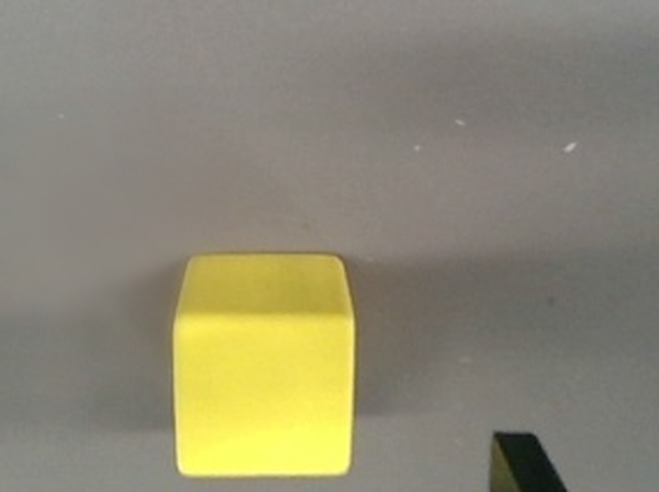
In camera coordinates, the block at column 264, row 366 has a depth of 24.9 centimeters.
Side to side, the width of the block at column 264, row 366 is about 5.0 centimeters.
